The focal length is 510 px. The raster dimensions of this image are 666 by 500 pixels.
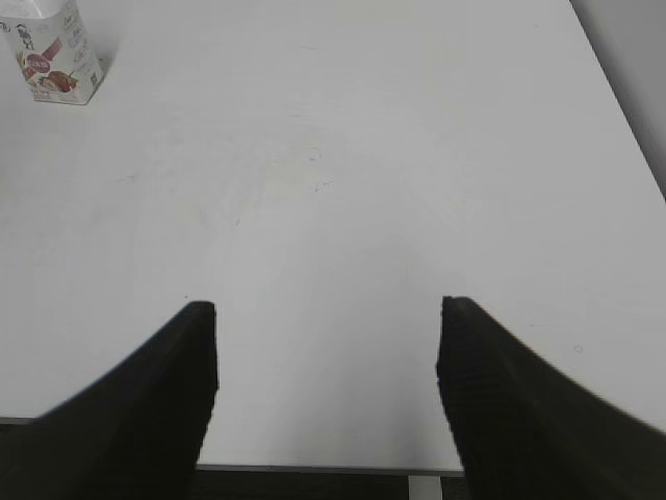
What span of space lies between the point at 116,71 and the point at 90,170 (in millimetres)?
141

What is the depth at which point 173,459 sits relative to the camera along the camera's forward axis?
0.299ft

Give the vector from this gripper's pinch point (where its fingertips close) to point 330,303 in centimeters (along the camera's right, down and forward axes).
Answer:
(-0.3, 2.9, 26.2)

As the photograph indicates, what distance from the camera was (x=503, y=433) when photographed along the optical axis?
8.4cm

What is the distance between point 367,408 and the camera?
338 mm

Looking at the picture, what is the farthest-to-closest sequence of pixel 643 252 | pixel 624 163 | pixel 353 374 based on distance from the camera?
pixel 624 163, pixel 643 252, pixel 353 374

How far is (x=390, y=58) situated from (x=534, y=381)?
0.53 meters

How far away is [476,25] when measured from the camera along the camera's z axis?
2.010 feet

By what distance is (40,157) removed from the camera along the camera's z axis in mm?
462

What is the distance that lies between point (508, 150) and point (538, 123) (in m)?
0.06

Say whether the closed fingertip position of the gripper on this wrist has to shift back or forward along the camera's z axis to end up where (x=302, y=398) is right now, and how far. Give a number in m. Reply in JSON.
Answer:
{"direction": "forward", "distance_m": 0.220}

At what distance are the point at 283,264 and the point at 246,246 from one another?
35 mm

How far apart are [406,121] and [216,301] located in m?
0.26

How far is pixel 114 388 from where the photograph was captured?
8.2 cm

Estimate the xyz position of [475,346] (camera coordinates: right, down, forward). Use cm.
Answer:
(2.6, 2.2, 9.6)

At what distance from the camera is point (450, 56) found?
574 millimetres

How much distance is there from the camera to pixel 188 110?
19.90 inches

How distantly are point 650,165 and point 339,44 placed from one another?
35.1 cm

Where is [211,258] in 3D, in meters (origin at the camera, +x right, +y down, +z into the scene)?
(-0.098, 0.022, 0.404)

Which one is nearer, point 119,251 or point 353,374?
point 353,374

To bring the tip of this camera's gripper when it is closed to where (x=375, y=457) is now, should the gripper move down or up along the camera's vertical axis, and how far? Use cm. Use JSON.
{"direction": "down", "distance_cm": 11.6}

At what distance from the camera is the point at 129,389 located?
8.1 centimetres

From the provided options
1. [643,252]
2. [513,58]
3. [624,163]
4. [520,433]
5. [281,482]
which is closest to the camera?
[520,433]

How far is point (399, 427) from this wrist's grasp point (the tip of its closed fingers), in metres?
0.24

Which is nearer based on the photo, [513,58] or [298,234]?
[298,234]

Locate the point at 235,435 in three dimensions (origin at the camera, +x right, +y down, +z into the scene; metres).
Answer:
(-0.063, 0.130, 0.325)

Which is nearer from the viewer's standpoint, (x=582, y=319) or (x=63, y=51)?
(x=582, y=319)
